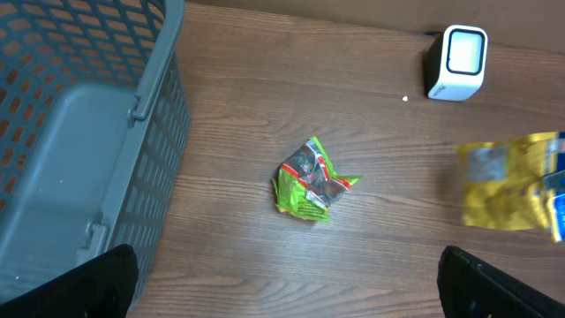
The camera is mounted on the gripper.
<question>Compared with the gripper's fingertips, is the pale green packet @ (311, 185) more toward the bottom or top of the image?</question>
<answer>Top</answer>
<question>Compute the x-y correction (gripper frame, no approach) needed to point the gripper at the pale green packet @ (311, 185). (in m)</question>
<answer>Right 0.045 m / down 0.180 m</answer>
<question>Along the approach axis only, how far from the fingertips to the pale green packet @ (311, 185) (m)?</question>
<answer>~0.344 m</answer>
